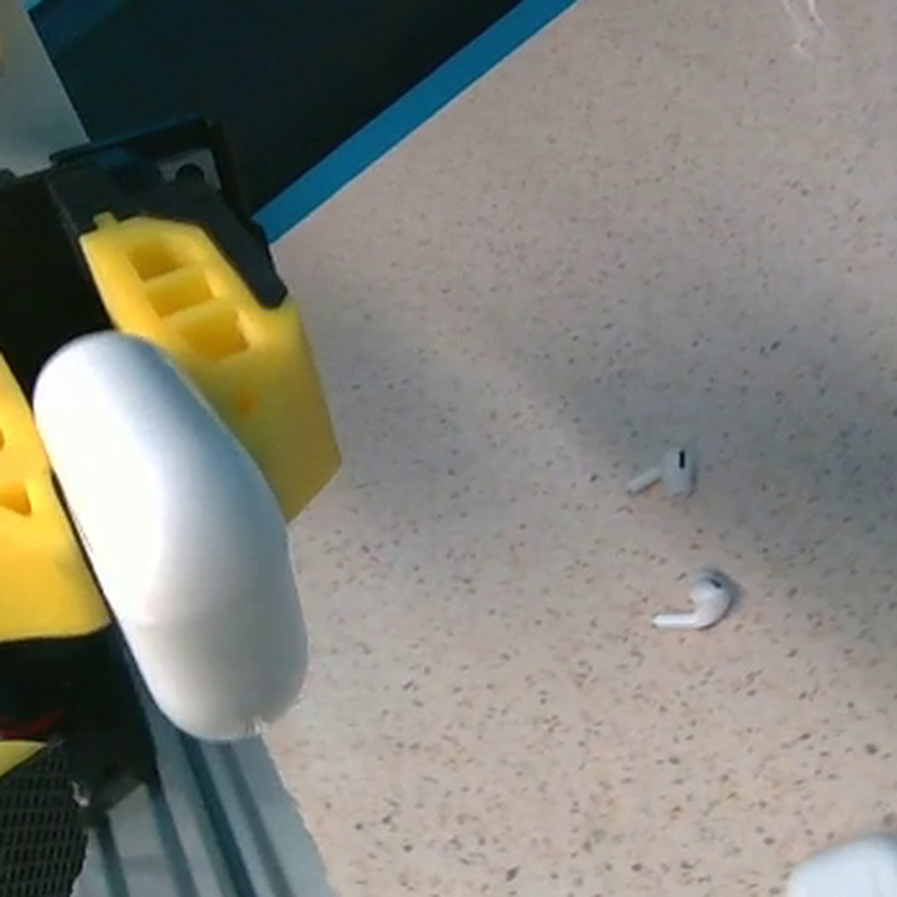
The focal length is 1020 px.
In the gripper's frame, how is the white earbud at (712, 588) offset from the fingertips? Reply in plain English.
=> Move 0.060 m to the right, 0.160 m down and 0.255 m forward.
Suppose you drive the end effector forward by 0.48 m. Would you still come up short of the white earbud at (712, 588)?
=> No.
